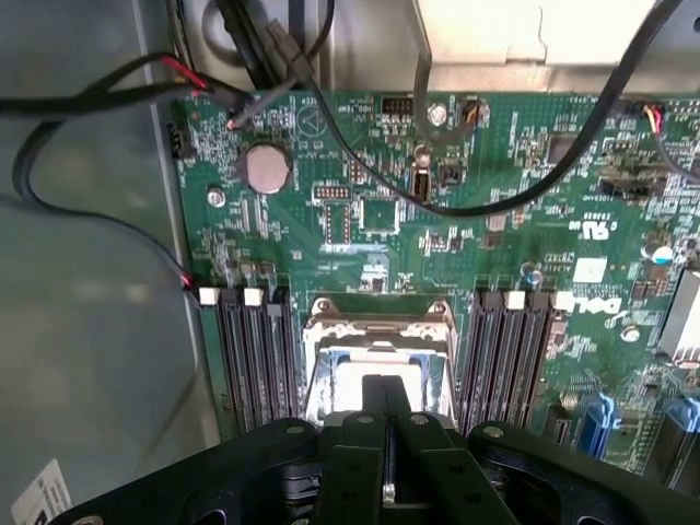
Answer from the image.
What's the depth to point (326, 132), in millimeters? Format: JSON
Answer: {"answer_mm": 179}
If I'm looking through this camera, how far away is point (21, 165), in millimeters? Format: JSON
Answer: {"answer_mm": 101}
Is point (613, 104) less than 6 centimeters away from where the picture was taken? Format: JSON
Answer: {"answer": false}
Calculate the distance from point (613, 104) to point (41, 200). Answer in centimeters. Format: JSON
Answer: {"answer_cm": 18.2}
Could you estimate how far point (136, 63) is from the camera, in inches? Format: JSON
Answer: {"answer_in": 4.8}
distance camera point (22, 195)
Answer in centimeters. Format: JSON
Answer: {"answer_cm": 10.5}
